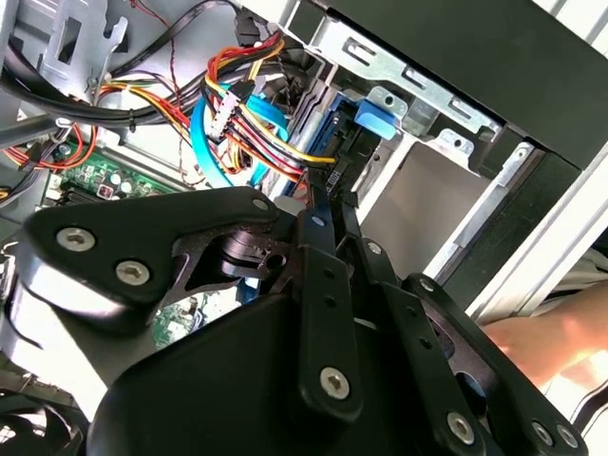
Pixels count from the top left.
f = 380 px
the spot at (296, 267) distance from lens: 96 millimetres
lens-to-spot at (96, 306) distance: 65 millimetres
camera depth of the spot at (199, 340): 69 millimetres
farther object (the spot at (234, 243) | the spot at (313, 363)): the spot at (234, 243)
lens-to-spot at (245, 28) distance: 225 millimetres
